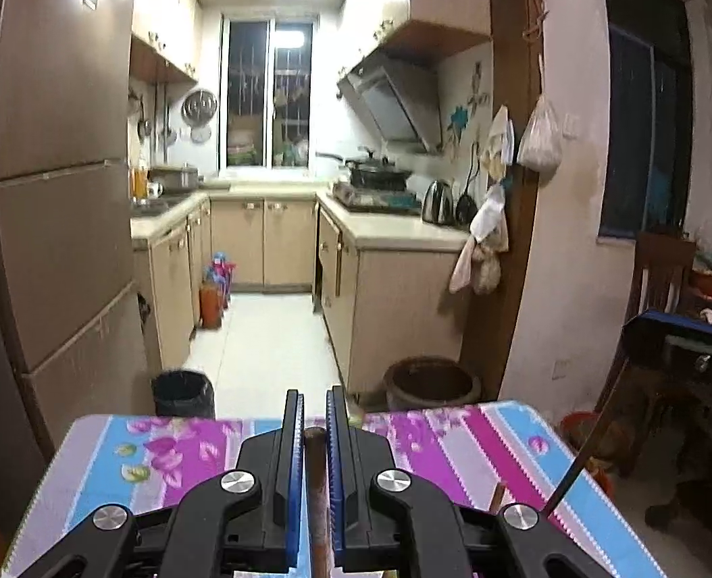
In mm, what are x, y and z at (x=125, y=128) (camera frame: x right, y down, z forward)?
(-615, -441, 942)

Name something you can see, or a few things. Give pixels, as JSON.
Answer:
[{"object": "brown chopstick", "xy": [317, 540]}]

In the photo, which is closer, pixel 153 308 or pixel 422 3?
pixel 422 3

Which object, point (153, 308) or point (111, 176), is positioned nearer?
point (111, 176)

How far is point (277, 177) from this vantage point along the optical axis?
10.849 ft

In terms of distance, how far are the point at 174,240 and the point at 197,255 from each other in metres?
0.540

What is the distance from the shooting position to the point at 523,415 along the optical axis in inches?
26.21

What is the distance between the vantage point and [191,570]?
0.052 m

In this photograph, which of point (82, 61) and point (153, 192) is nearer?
point (82, 61)

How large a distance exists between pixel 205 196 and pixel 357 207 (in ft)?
3.897

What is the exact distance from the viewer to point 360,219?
1938 mm

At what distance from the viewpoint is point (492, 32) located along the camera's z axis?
139.1 centimetres

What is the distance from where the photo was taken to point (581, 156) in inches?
53.25

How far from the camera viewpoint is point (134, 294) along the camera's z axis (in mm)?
1086

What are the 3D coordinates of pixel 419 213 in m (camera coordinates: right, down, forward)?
(0.339, -0.401, 2.173)

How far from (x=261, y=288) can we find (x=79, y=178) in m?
2.449

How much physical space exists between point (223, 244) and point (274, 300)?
1.849ft

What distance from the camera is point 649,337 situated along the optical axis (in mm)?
126
